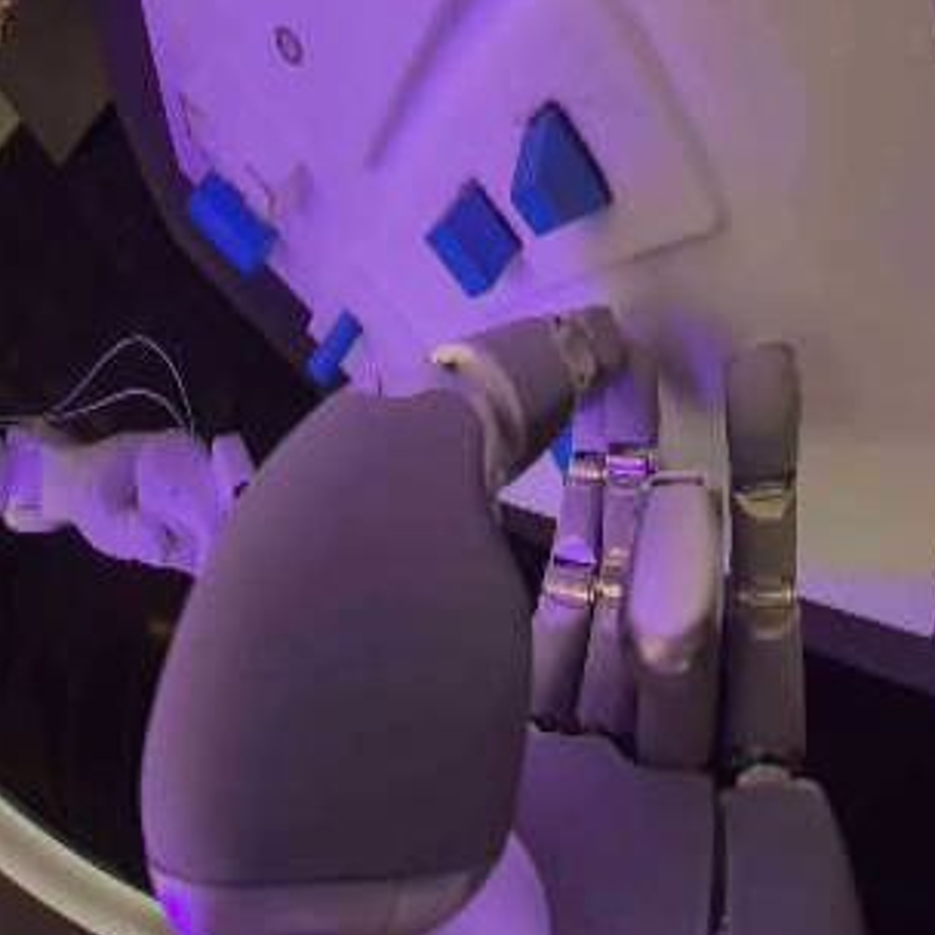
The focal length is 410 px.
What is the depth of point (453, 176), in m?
0.115
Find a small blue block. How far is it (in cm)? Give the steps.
Position in the image: (555, 179)
Edges: (527, 127), (574, 221)
Size in the image = √((574 - 527)² + (221 - 127)²) = 105 px
Real size ≈ 2.1 cm
Depth = focal length · real size / size in the image = 410 · 2.1 / 105 = 8.2 cm
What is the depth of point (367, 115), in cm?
11.1
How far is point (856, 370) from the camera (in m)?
0.079
